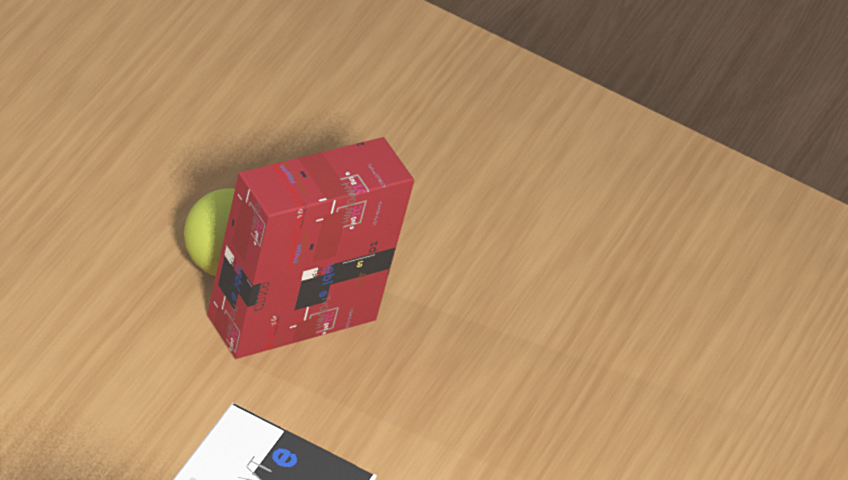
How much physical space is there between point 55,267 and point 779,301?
1.103 feet

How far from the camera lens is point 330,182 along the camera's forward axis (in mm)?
1409

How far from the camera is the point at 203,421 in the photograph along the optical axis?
1.422m

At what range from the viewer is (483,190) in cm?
155.7

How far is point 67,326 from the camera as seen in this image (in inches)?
56.88

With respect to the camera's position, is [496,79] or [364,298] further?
[496,79]

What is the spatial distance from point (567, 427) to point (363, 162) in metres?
0.151

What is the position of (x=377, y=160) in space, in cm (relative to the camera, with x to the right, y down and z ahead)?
(-2.0, -3.4, 142.4)

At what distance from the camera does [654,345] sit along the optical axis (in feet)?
4.946

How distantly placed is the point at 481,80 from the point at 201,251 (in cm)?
21.2

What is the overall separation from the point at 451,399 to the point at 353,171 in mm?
116

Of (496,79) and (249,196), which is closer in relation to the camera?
(249,196)

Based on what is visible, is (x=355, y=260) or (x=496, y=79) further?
(x=496, y=79)

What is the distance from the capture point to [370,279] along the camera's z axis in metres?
1.458

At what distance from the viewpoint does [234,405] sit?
116.0cm

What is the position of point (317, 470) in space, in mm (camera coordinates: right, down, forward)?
(-37, 79, 1147)

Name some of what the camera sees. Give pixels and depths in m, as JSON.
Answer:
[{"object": "box", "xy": [309, 246], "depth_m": 1.418}]

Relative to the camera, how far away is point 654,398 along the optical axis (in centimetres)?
148.4
